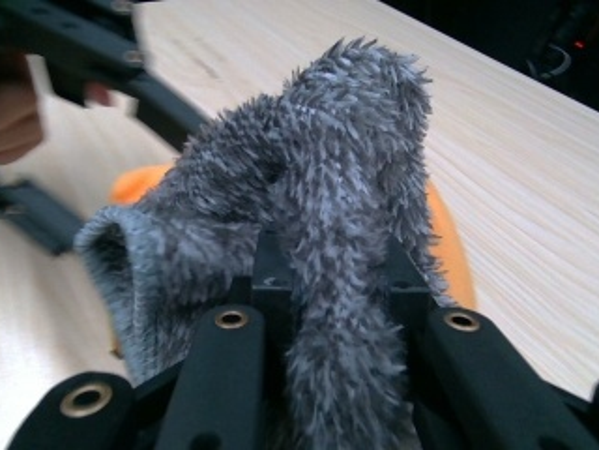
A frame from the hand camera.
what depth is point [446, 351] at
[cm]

Approximately 6.3 centimeters.

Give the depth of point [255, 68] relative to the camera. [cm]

40.4 centimeters, roughly.

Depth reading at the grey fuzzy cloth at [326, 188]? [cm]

Its depth is about 8.4 centimeters.

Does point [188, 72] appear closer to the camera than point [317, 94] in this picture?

no

